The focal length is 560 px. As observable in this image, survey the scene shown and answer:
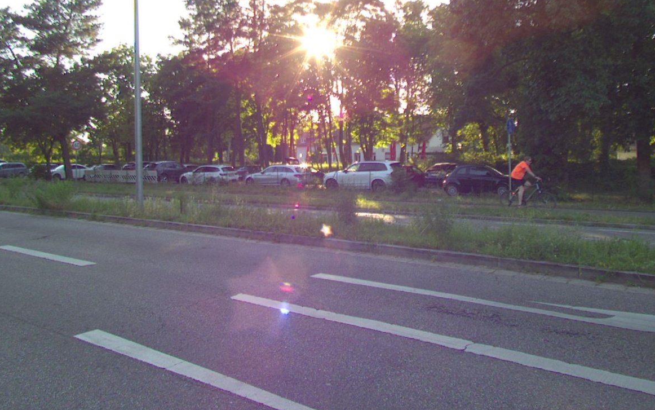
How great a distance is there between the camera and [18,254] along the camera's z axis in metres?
8.83

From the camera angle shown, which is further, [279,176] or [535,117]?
[279,176]

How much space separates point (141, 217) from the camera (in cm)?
1282

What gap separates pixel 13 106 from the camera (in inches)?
1599

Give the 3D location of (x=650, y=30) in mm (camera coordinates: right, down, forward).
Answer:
(11024, -5797, 19471)

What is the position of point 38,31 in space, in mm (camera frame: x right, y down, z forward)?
(-19944, -11563, 36947)

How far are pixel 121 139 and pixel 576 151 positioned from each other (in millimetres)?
52585

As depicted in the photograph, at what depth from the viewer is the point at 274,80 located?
149 feet

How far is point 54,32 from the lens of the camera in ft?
124

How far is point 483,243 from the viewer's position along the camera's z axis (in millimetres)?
8462

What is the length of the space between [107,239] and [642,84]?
19.2 meters

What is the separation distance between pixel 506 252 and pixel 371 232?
8.00 feet

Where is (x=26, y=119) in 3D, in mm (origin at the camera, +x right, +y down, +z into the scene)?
(-19008, -5181, 34144)

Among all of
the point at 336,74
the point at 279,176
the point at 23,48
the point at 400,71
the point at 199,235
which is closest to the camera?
the point at 199,235

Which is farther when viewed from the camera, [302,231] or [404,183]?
[404,183]

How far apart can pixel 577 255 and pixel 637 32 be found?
55.1 ft

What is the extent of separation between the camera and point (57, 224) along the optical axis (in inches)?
517

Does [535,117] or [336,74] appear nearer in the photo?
[535,117]

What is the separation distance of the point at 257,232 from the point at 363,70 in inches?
1338

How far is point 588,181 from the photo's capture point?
3437cm

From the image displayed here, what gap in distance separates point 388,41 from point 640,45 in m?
23.7

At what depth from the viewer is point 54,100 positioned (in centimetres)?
3451

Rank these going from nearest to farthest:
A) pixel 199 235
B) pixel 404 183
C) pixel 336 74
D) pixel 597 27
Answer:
pixel 199 235, pixel 597 27, pixel 404 183, pixel 336 74
